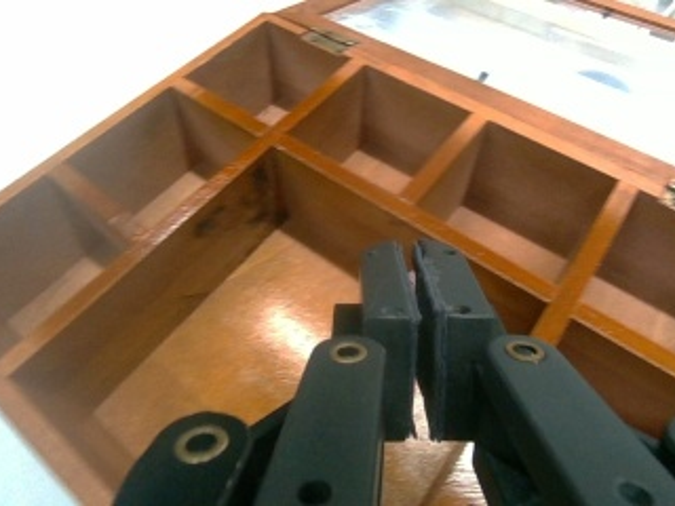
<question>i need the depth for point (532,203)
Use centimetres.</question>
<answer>Its depth is about 20.1 cm.</answer>
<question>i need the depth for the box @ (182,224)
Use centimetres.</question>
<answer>Its depth is about 16.9 cm.</answer>
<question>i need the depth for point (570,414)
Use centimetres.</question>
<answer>Its depth is about 5.4 cm.</answer>
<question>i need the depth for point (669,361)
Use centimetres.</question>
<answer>Its depth is about 12.9 cm.</answer>
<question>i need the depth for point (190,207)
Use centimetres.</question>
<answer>Its depth is about 17.2 cm.</answer>
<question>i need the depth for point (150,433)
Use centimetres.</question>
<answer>Its depth is about 17.8 cm.</answer>
